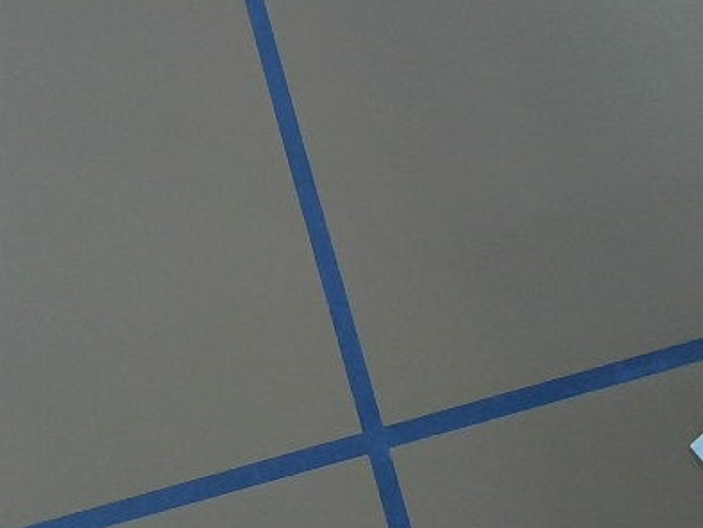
Estimate, in the real 3D scene, the distance from the spot at <403, 262> to the spot at <245, 235>. Report lengths in cm. A rough figure will do. Tell me briefly.
Answer:
Roughly 8 centimeters.
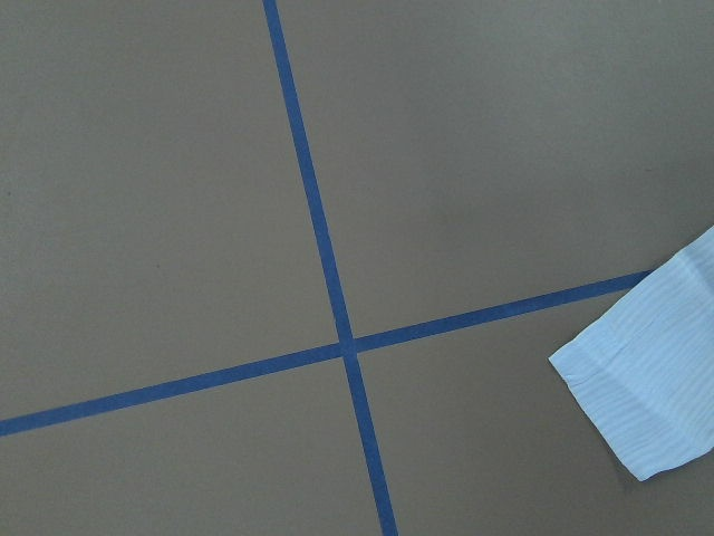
Estimate, in the real 3D scene, the distance from the spot at <635, 413> to the spot at <668, 128>. Report lengths in cm. A rough figure will do. Tell me briefly.
Answer:
Roughly 22 centimeters.
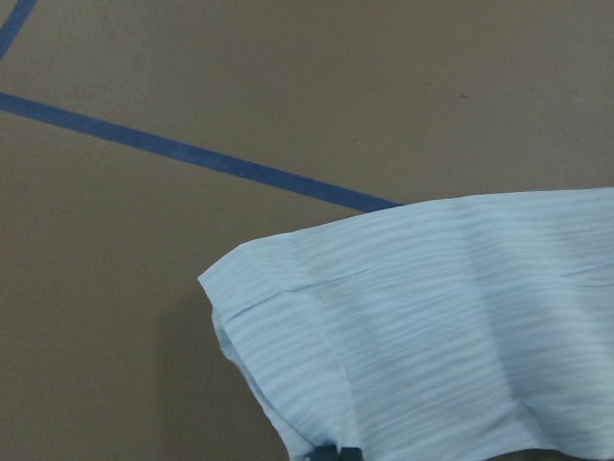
Estimate, in the real 3D scene, the distance from the spot at <166, 181> to the spot at <18, 428>. Report lengths in cm. A rough figure will do. Tell me briefly.
Answer:
Roughly 13 centimeters.
